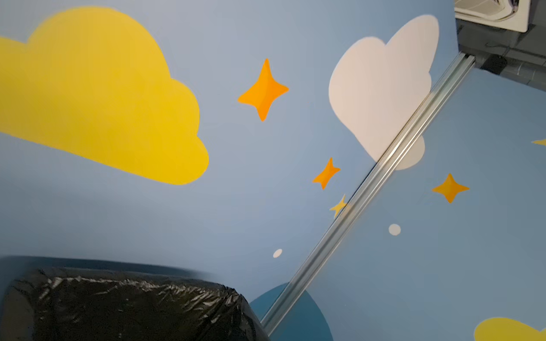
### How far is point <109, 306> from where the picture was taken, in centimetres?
29.4 centimetres

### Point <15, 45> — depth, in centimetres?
20.5 centimetres

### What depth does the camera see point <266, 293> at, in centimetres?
68.1 centimetres

